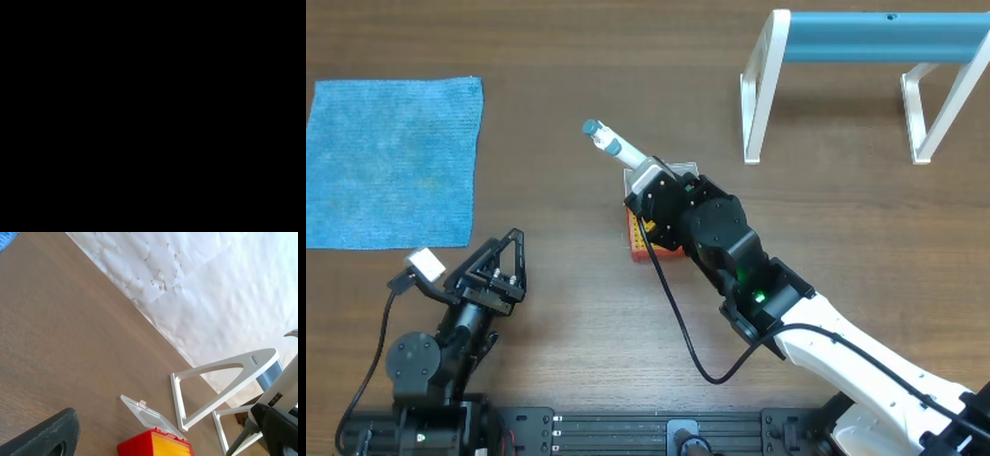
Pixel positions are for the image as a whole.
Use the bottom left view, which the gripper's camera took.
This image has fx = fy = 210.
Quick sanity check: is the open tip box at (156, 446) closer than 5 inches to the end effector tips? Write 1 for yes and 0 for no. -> 0
